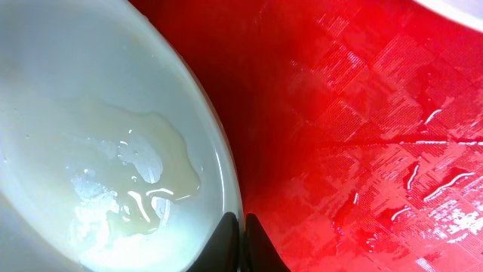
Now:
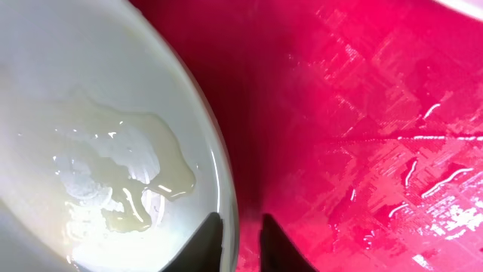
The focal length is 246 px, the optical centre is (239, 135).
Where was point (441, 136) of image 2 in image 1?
[442, 141]
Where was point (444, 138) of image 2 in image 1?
[445, 143]
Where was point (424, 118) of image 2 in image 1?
[425, 123]
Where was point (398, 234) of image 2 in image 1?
[401, 237]
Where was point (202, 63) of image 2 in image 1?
[207, 69]
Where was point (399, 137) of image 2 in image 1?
[401, 142]
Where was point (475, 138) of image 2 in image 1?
[476, 143]
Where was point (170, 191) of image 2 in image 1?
[173, 194]
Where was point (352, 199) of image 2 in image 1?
[354, 203]
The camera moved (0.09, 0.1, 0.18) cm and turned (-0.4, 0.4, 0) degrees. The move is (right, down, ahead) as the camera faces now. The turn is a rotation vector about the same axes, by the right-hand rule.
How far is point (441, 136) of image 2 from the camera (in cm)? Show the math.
In image 1: (442, 141)
Lens distortion: small
Corrected for the turn = (442, 141) rotated by (0.4, -0.4, 0) degrees = (439, 139)
Shift in y = 139 - 136 = 3 px, too small to triangulate
Depth by eye ~ 7.4 cm
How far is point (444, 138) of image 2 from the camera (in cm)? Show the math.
In image 1: (445, 143)
Lens distortion: small
Corrected for the turn = (445, 143) rotated by (0.4, -0.4, 0) degrees = (442, 141)
Shift in y = 141 - 138 = 3 px, too small to triangulate
Depth by eye ~ 7.4 cm
